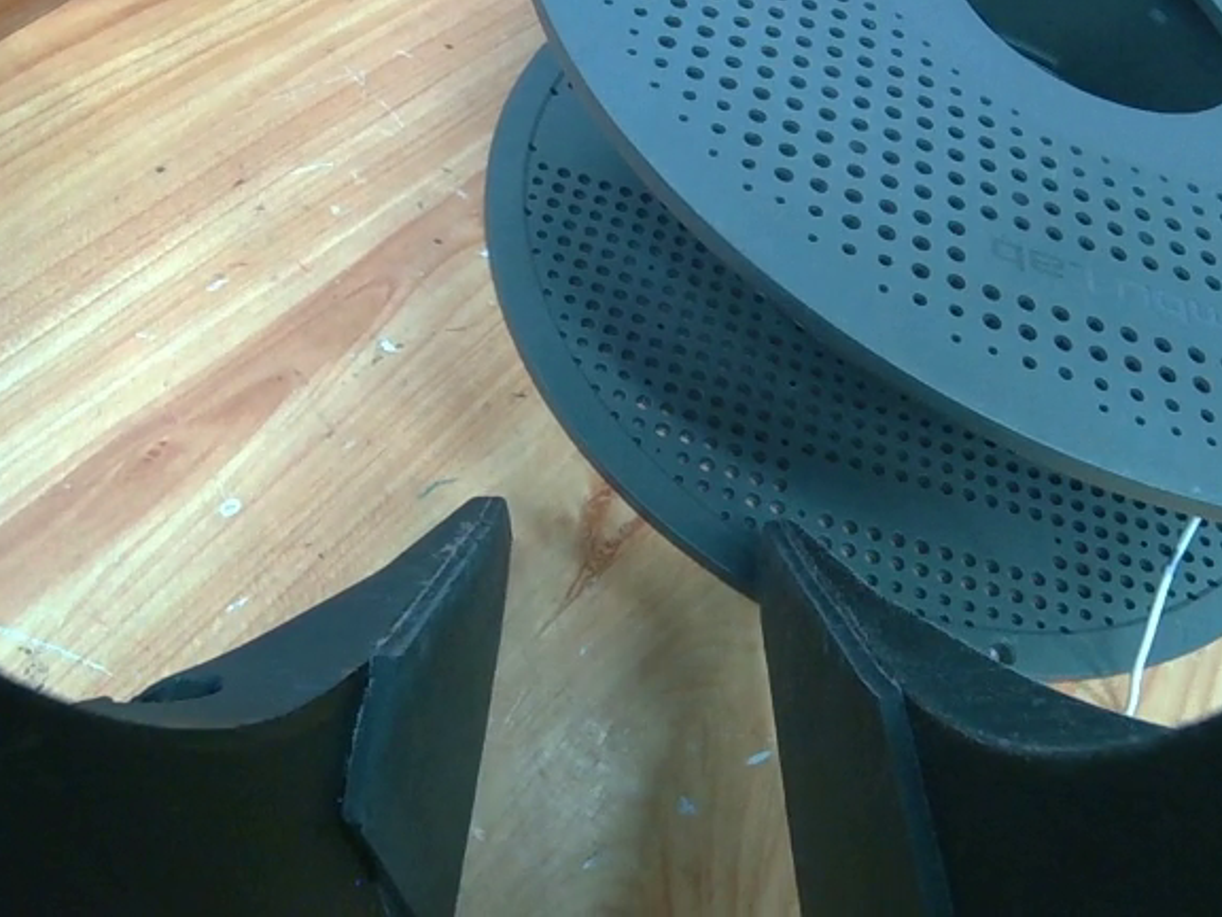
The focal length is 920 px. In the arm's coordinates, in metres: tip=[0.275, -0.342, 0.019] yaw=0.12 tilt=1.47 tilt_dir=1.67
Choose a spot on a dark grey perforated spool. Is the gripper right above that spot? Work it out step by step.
Dark grey perforated spool: pixel (737, 429)
Going straight down, the gripper lands at: (624, 554)
Error right in the image ≈ 0.018 m
Error up in the image ≈ 0.021 m
Image right, in the arm's axes = (cos(yaw), sin(yaw)) = (cos(0.12), sin(0.12)) = (0.993, 0.120)
Image up, in the arm's axes = (-sin(yaw), cos(yaw)) = (-0.120, 0.993)
Move = error right · image right + error up · image up = 0.018 · (0.993, 0.120) + 0.021 · (-0.120, 0.993) = (0.015, 0.023) m
Target = tip + move = (0.275, -0.342) + (0.015, 0.023) = (0.290, -0.319) m
Distance to move = √(0.015² + 0.023²) = 0.027 m
Lined up (within 0.02 m)? 0.027 ≥ 0.02, so no
